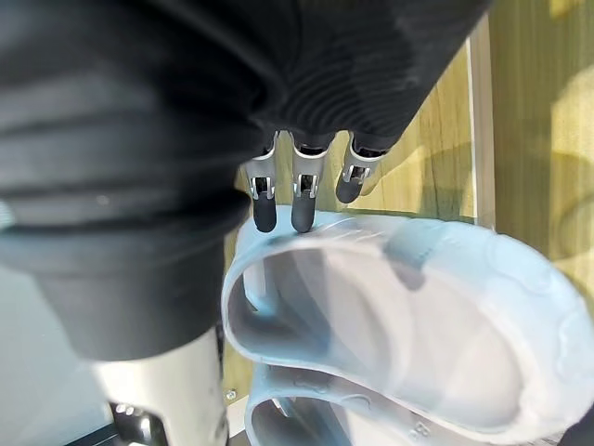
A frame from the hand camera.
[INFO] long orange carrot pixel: no long orange carrot in view
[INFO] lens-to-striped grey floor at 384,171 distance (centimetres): no striped grey floor visible
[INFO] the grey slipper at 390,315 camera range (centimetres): 13.3
